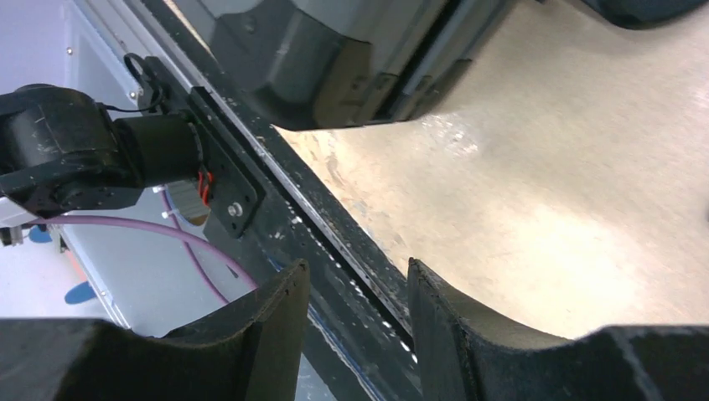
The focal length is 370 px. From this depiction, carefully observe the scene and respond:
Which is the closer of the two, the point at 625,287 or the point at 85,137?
the point at 625,287

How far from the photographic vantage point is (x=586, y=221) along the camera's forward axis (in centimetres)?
17.8

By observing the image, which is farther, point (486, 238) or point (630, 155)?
point (486, 238)

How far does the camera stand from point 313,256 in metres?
0.305

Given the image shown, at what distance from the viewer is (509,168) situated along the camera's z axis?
0.637 ft

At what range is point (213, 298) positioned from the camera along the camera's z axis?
1.395ft

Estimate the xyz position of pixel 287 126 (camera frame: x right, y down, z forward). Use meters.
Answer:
(-0.025, -0.027, 0.137)

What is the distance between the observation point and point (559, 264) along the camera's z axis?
0.191 meters

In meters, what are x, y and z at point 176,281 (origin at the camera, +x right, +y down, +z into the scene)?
(-0.235, 0.107, 0.480)

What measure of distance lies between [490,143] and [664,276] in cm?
10.2

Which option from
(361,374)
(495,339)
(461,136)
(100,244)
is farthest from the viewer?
(100,244)

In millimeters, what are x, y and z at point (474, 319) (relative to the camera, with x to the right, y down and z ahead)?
(27, 27, 81)

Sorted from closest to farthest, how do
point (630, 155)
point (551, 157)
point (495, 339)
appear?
point (495, 339), point (630, 155), point (551, 157)

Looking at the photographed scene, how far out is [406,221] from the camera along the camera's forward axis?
0.799 feet

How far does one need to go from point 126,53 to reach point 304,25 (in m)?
0.398

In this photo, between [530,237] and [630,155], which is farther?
[530,237]

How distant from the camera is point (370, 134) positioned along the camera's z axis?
0.798 feet

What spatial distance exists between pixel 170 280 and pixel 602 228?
19.48 inches

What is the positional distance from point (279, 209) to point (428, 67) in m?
0.198

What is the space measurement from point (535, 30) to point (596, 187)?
80 millimetres

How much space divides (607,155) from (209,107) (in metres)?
0.312

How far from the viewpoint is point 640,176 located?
160 mm

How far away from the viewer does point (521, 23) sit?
0.569ft
